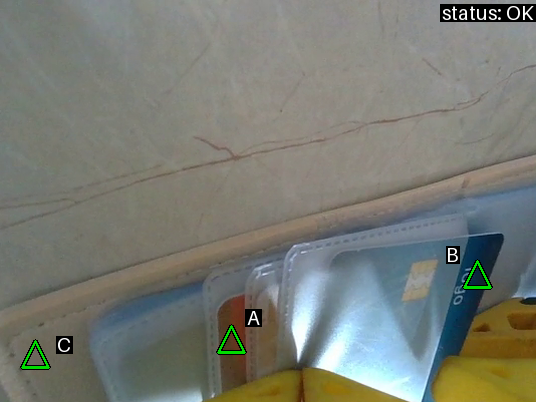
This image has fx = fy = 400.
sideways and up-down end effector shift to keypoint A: 1.4 cm to the left, 1.7 cm up
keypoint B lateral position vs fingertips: 4.9 cm to the right
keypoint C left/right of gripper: Left
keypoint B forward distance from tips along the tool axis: 2.4 cm
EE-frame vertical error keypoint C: 2.6 cm up
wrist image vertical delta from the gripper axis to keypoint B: 1.7 cm up
